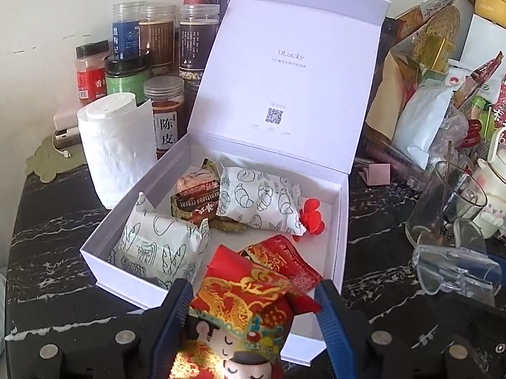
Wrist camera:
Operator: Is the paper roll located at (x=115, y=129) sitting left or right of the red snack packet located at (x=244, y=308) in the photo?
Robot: left
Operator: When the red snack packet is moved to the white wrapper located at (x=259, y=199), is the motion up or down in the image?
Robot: up
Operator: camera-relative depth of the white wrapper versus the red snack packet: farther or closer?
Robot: farther
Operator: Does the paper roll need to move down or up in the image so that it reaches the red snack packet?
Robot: down
